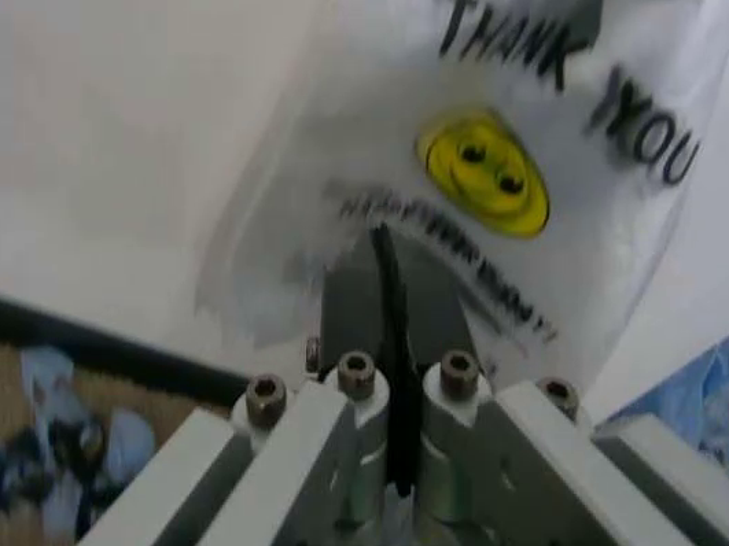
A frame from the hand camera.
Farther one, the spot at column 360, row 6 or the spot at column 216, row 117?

The spot at column 216, row 117.

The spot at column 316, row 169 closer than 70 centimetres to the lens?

Yes.

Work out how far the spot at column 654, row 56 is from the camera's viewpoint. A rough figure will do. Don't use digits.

Thirty centimetres.

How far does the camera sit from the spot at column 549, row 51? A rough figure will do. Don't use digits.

Thirty-one centimetres.

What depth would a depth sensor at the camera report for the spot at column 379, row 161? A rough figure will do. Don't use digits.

Thirty-three centimetres.

